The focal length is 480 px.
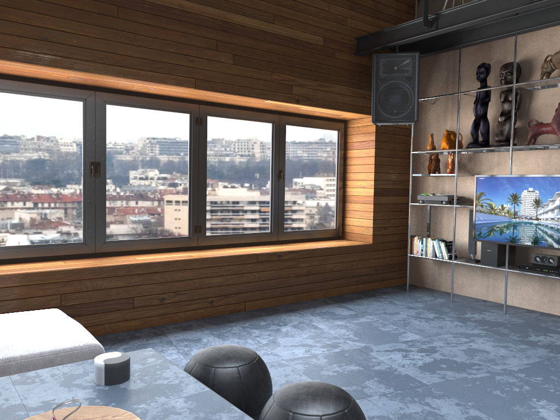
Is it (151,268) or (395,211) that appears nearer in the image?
(151,268)

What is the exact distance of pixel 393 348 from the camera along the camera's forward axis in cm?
352

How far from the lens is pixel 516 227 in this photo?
4.34 m

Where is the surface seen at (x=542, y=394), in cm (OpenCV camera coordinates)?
(150, 106, 277)

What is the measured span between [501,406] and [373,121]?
301 centimetres

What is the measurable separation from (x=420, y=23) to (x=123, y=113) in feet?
9.30

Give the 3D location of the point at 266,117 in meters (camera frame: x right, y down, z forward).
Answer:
(-0.15, -0.96, 5.06)

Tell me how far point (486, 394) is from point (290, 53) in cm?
334

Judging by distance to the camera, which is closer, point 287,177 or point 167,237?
point 167,237

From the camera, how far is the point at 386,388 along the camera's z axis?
111 inches

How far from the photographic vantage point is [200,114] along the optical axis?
15.1 ft

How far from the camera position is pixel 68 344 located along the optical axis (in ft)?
7.09

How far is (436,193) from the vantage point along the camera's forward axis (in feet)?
18.2

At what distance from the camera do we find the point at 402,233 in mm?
5794

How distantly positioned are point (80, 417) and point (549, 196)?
13.1 ft

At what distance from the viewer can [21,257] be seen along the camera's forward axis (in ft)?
12.3

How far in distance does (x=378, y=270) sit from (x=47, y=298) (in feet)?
11.5

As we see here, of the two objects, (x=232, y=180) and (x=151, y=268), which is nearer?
(x=151, y=268)

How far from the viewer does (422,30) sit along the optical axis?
4516 mm

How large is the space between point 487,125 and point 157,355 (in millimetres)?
4071

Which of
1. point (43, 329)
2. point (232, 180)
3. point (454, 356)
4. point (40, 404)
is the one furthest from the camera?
point (232, 180)

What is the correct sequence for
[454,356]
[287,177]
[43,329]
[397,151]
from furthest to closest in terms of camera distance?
[397,151]
[287,177]
[454,356]
[43,329]

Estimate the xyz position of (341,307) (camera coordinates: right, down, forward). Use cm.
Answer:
(60, 95, 470)
